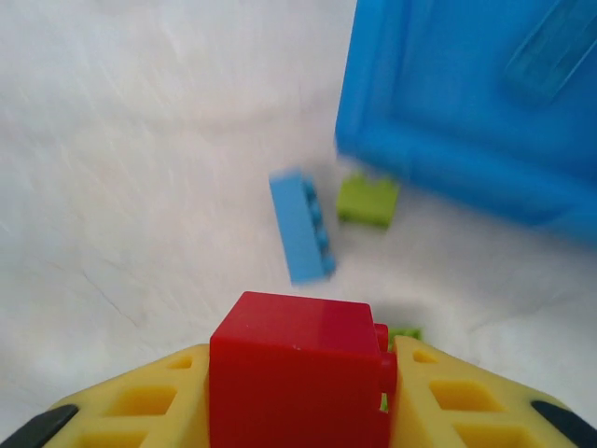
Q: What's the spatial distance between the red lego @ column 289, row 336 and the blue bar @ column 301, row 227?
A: 12.5 cm.
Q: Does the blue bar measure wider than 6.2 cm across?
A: No.
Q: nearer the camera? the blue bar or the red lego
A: The red lego.
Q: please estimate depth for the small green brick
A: 20.1 cm.
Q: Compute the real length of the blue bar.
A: 6.3 cm.
